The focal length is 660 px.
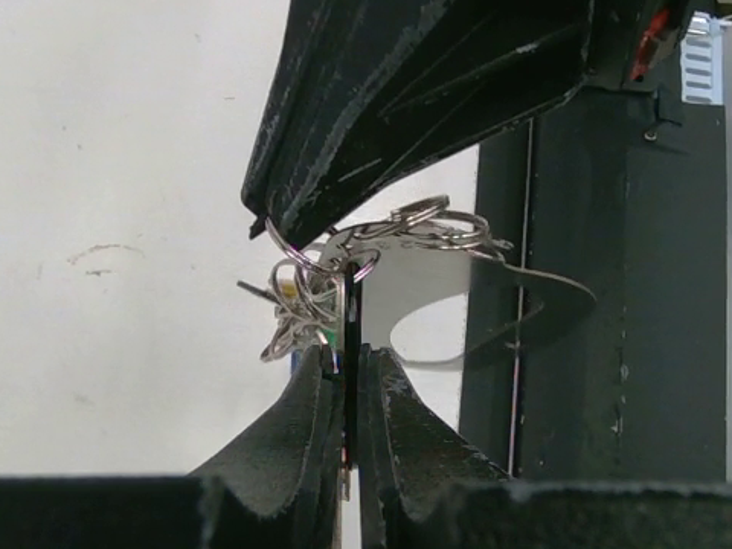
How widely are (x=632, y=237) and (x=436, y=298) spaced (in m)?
0.133

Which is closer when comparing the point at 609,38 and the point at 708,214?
the point at 609,38

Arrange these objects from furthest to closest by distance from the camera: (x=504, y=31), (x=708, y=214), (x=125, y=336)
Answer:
(x=708, y=214), (x=125, y=336), (x=504, y=31)

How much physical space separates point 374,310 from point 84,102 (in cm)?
23.3

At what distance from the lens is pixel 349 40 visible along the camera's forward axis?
4.54 inches

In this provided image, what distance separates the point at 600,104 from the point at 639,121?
0.093ft

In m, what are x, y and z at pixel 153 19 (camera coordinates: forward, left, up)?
(0.446, 0.143, 0.172)

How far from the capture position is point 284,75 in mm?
130

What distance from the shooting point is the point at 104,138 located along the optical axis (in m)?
0.427

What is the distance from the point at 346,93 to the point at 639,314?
1.134 feet

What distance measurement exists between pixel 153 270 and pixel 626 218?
30.2 centimetres

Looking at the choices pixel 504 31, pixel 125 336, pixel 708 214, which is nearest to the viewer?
pixel 504 31

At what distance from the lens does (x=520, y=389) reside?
404 mm

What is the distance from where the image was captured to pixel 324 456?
0.085 m

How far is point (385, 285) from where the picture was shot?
0.413 meters

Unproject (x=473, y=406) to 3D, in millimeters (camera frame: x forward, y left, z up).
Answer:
(401, -65, -80)

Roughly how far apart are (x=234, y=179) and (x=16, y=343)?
0.166m

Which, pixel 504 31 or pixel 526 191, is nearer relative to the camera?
pixel 504 31

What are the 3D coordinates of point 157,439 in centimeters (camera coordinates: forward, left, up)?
(38.9, 12.3, -9.8)

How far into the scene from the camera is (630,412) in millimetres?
401

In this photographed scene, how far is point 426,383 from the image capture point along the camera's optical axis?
402 mm

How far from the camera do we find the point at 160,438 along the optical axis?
1.278ft

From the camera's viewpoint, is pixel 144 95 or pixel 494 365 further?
pixel 144 95
